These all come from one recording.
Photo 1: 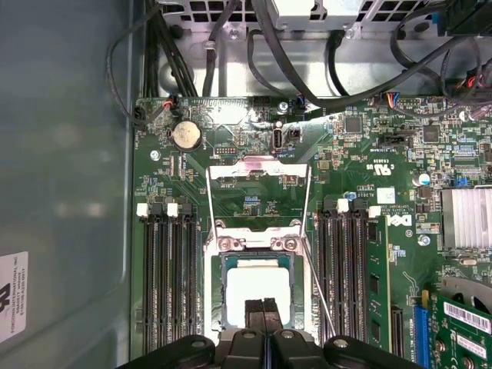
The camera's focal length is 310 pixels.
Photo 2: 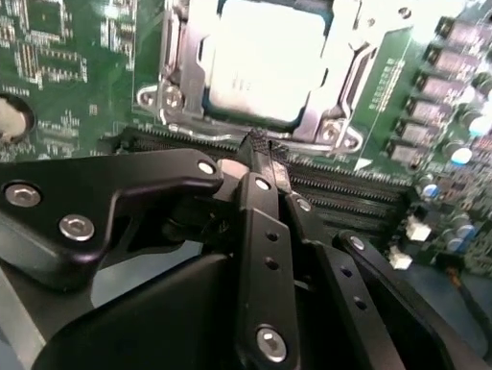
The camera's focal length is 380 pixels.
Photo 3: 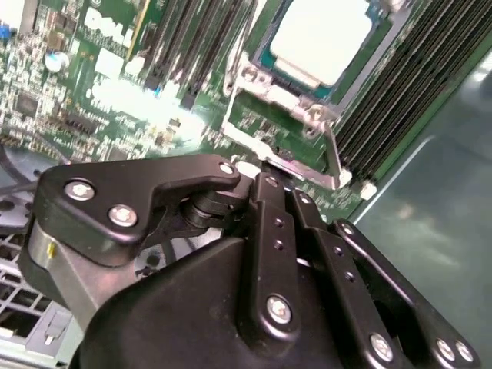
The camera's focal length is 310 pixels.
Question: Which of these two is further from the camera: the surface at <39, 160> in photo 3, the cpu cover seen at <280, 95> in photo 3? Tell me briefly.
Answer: the surface at <39, 160> in photo 3

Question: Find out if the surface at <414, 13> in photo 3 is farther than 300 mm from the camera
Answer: no

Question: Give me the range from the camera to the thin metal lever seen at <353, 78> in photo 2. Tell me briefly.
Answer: 153 mm, roughly.

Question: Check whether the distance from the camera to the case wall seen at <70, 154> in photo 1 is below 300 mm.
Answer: yes

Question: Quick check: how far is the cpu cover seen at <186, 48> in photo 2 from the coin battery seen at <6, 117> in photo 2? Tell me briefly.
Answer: 95 mm or so.

